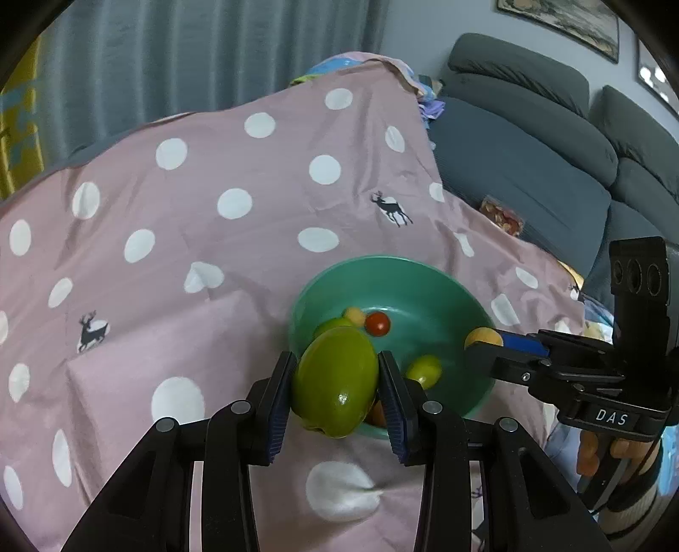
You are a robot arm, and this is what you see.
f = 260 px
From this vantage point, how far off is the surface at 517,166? 54.1 centimeters
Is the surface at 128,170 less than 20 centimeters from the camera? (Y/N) N
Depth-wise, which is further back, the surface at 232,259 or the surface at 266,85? the surface at 266,85
